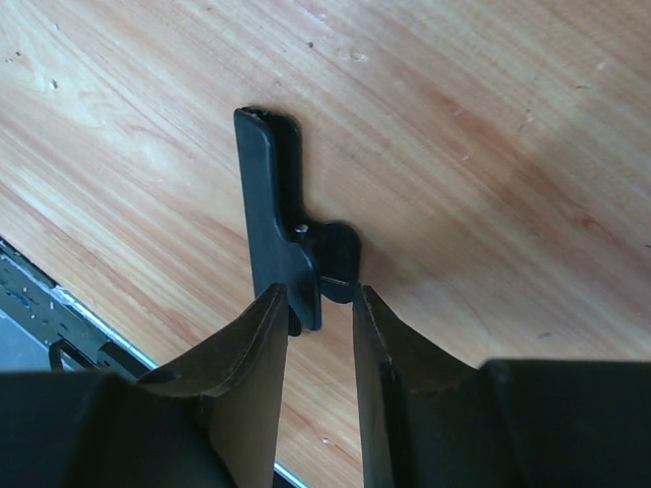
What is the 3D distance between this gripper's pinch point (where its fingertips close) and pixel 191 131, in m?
0.070

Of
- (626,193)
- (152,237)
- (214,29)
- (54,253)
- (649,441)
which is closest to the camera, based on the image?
(649,441)

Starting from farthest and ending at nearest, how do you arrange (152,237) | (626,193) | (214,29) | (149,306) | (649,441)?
1. (149,306)
2. (152,237)
3. (214,29)
4. (626,193)
5. (649,441)

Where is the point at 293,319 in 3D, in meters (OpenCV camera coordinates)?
(-0.013, 0.030, 0.174)

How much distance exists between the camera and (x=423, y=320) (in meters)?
0.154

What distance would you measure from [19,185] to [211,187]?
0.497ft

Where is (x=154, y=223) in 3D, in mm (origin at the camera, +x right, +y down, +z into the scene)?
(-79, -10, 200)

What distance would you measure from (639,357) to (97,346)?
13.04 inches

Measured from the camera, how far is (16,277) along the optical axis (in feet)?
1.075

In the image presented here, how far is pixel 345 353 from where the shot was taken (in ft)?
0.614

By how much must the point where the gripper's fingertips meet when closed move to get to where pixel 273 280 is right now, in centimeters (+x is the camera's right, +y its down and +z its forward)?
(-1.2, -0.4, 1.6)

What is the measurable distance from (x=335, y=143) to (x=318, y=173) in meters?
0.013

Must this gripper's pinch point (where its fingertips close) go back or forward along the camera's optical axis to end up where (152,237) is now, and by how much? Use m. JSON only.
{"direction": "forward", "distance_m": 0.059}

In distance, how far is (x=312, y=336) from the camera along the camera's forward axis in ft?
0.625

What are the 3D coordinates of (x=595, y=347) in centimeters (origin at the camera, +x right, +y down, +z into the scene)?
(7.8, 3.0, 12.7)

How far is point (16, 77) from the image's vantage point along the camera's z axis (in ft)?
0.614

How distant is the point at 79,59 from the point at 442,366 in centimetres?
16.8

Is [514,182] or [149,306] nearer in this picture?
[514,182]

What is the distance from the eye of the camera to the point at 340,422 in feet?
0.727

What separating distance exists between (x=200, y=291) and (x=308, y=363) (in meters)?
0.063

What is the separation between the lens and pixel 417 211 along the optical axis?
0.427 ft

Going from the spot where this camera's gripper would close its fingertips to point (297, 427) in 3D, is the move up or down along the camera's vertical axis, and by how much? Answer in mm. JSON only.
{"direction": "down", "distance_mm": 87}

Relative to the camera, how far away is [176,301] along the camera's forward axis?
232 mm

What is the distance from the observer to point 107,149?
0.609ft

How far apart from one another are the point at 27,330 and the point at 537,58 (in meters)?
0.440

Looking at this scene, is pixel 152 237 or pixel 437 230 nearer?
pixel 437 230

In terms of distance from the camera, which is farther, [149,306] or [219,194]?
[149,306]
